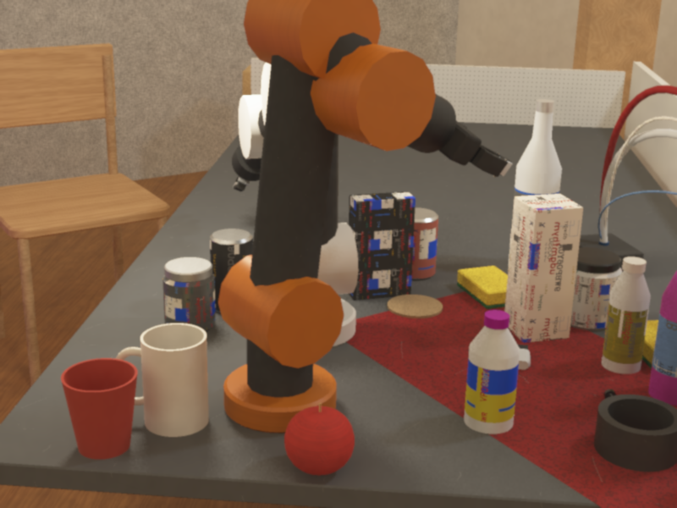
The distance from the camera to the bottle at (492, 376) is 119 cm.
Along the optical axis, the spot at pixel (169, 258) lies beyond the box at (542, 266) by 34 cm.
distance from the box at (542, 266) to the bottle at (492, 376) is roughly 29 cm
Of the spot at pixel (167, 424) and the spot at pixel (461, 4), the more remote from the camera is the spot at pixel (461, 4).
